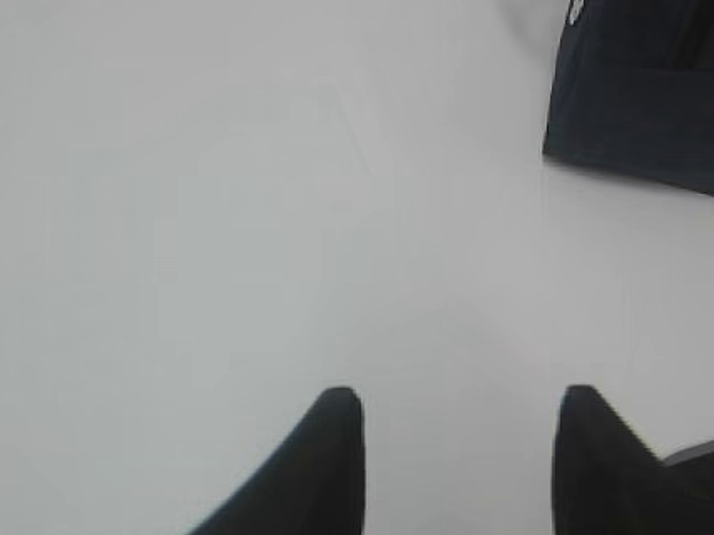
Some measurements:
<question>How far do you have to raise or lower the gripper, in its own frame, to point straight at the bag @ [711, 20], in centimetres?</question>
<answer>Up by 3.4 cm.</answer>
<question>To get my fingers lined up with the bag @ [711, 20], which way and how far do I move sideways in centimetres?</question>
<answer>Right by 10.6 cm.</answer>
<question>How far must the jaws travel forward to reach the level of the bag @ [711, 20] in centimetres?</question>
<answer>25.1 cm.</answer>
